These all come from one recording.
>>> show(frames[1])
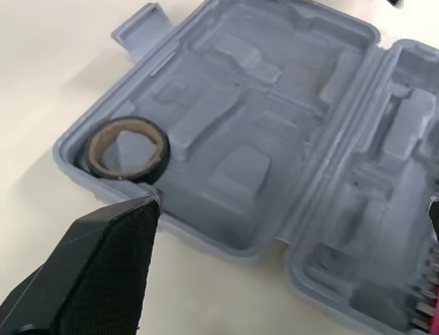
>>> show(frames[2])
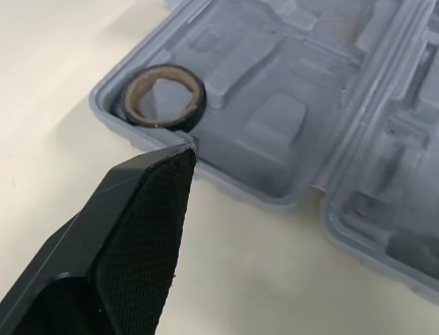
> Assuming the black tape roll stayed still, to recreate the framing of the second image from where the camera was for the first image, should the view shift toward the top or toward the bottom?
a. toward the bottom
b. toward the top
a.
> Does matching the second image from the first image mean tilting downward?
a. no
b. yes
b.
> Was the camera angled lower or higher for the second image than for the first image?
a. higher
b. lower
b.
